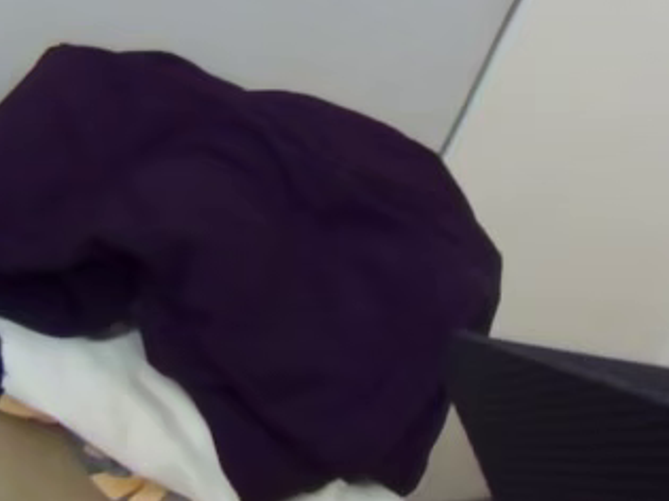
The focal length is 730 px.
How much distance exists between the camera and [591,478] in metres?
0.076

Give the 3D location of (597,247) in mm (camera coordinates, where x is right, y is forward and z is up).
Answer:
(421, 1114, -3)

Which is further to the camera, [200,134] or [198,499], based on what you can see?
[200,134]

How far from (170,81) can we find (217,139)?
0.045 metres

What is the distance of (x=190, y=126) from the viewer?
1.106ft

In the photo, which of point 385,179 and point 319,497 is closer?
point 319,497

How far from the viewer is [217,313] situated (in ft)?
0.900

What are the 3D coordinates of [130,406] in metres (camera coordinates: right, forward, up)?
(-0.086, 0.302, -0.069)

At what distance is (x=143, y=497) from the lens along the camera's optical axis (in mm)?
310

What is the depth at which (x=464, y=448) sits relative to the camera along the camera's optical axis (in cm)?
137.1

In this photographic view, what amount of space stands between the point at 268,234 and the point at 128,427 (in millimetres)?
103

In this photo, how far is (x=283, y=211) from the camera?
0.324 m

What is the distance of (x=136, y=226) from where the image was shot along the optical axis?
26.8 centimetres

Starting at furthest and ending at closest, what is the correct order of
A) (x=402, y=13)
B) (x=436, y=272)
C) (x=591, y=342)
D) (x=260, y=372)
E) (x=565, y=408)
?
(x=591, y=342) > (x=402, y=13) > (x=436, y=272) > (x=260, y=372) > (x=565, y=408)

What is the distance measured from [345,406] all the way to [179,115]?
0.524 feet

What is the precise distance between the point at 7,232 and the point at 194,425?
0.380 feet

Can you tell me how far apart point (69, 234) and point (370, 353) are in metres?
0.129

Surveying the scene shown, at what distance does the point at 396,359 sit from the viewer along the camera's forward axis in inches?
11.42

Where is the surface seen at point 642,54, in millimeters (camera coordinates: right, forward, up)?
(414, 880, 245)

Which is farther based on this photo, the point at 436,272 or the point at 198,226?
the point at 436,272

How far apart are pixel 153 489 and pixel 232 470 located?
53mm

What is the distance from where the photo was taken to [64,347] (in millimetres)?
314

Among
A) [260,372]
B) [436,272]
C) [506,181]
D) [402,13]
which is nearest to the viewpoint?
[260,372]
